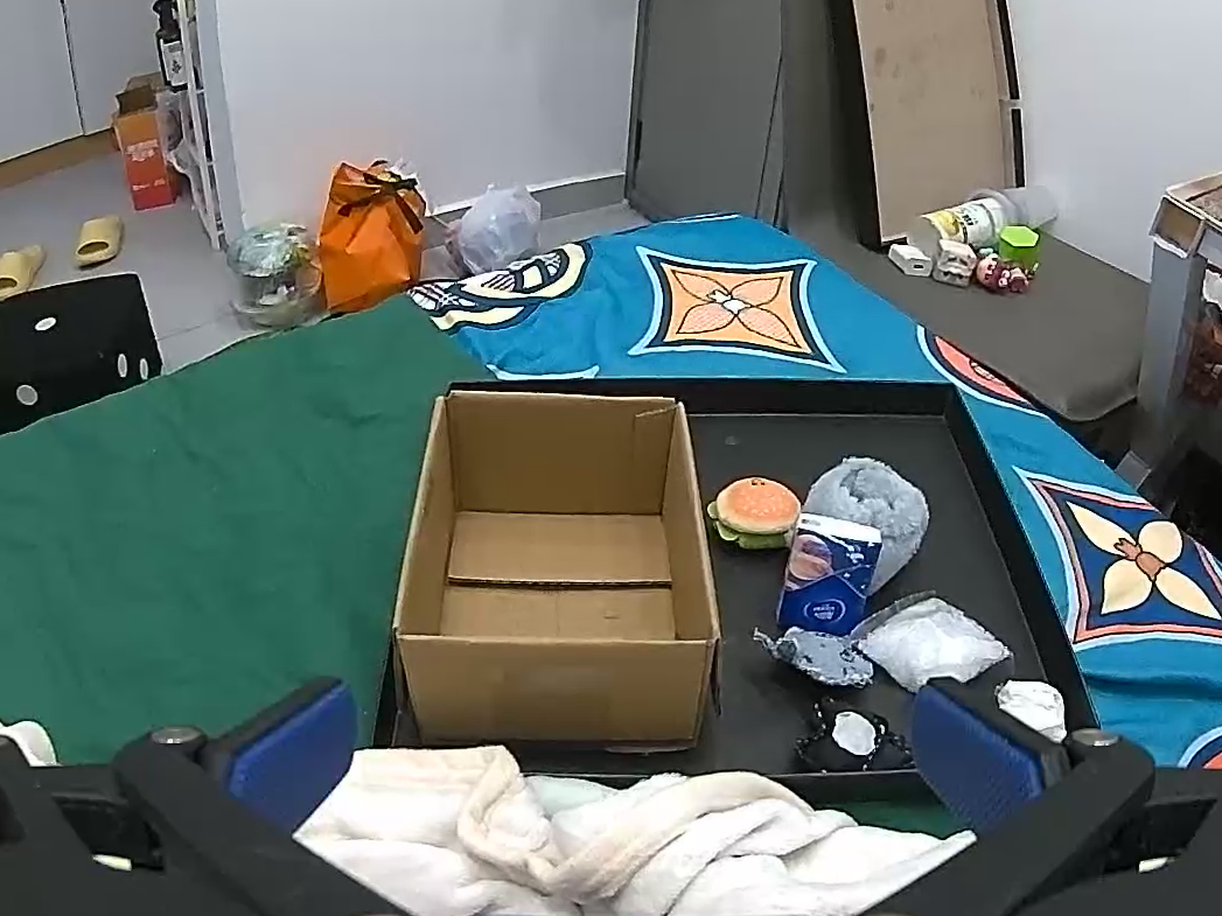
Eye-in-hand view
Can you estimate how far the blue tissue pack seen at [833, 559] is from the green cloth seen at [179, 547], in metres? Roughly 0.443 m.
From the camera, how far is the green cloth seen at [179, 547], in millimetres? Looks like 555 mm.
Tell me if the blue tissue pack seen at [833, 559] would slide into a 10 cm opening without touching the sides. yes
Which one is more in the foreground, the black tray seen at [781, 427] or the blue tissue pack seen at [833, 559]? The blue tissue pack is closer.
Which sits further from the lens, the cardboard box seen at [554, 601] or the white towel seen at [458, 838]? The cardboard box is the more distant one.
